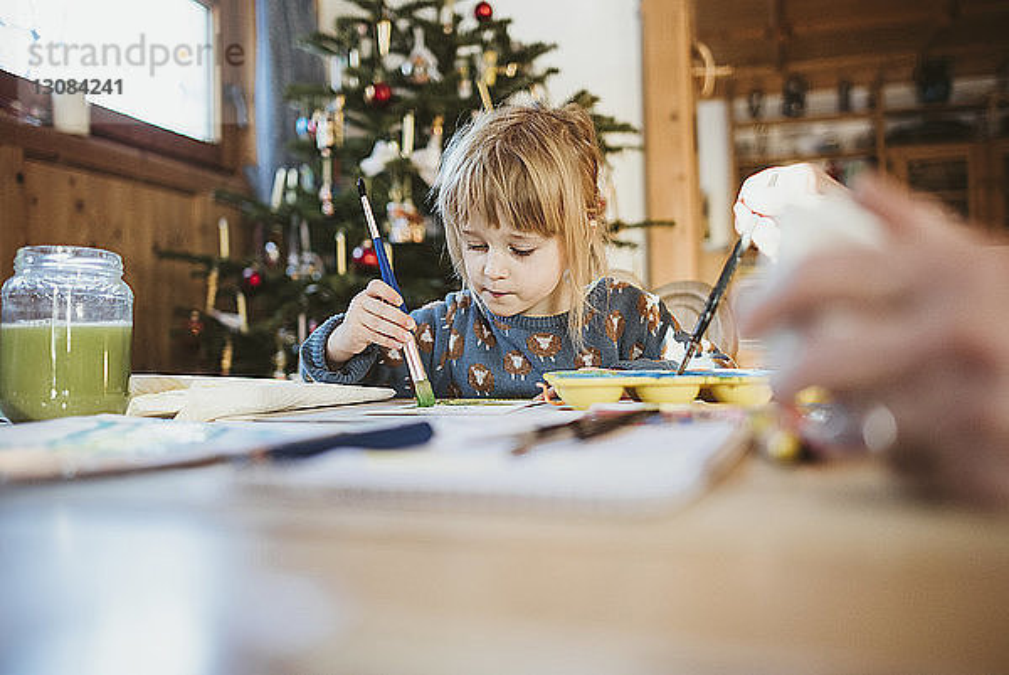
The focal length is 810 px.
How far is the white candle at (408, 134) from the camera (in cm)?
226.6
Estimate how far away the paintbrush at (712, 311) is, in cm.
64.3
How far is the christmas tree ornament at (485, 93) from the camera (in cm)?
207.8
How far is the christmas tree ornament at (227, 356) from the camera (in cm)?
232.0
